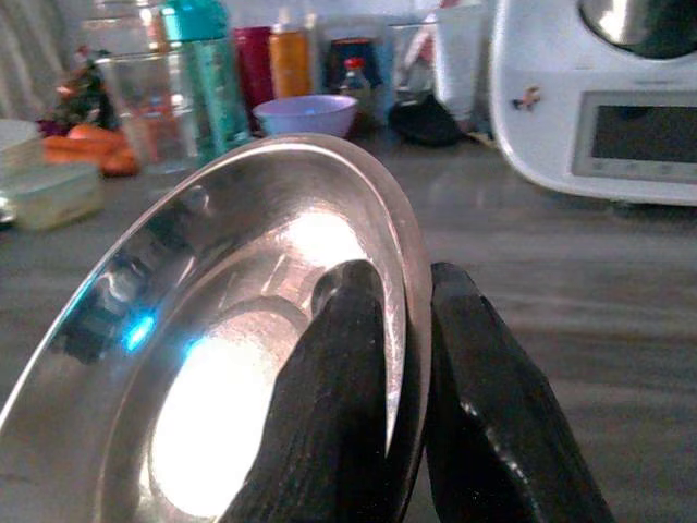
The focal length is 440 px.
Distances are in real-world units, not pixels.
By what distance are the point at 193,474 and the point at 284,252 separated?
0.261 feet

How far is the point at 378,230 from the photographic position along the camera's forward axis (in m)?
0.107

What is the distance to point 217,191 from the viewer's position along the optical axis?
171 millimetres

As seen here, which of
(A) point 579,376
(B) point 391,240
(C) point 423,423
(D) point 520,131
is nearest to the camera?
(C) point 423,423

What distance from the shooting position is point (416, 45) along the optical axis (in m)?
0.618

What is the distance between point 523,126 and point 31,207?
46.9cm

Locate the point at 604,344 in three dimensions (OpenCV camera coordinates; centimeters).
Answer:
(13.5, 4.6, 23.0)

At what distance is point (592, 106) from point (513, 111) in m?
0.066

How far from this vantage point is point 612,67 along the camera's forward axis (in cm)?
38.8

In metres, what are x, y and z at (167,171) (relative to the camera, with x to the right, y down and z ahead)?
(-0.198, -0.095, 0.487)

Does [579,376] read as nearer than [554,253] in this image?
Yes

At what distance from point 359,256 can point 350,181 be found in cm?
2.3

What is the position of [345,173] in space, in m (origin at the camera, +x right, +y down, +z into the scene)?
(0.000, -0.023, 0.123)

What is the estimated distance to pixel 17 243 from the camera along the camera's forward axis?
0.414 m

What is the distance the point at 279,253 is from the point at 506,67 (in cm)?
36.1

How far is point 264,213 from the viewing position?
171 mm

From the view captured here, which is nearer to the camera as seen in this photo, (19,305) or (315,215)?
(315,215)

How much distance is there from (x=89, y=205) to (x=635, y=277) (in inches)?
19.23

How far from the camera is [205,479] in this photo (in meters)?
0.137

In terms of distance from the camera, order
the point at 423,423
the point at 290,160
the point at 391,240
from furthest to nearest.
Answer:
the point at 290,160 → the point at 391,240 → the point at 423,423

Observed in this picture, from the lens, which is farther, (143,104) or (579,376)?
(143,104)

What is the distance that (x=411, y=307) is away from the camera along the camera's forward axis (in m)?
0.078

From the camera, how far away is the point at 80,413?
16.8 centimetres
